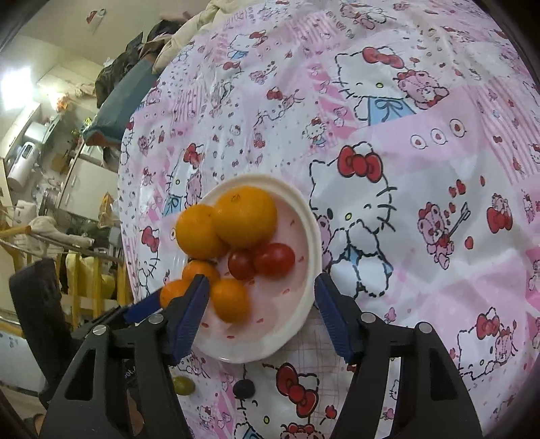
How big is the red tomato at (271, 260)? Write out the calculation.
True size ≈ 3.8 cm
Edge pixels: (253, 260), (295, 260)
Apparent size = 295 − 253 = 42 px
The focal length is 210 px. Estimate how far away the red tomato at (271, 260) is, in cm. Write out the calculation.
Depth = focal length × true size / apparent size = 210 × 3.8 / 42 = 19.0 cm
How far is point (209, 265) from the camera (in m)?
0.218
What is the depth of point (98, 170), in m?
1.949
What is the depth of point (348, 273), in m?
0.147
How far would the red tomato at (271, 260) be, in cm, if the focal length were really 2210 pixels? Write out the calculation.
Depth = focal length × true size / apparent size = 2210 × 3.8 / 42 = 200.0 cm
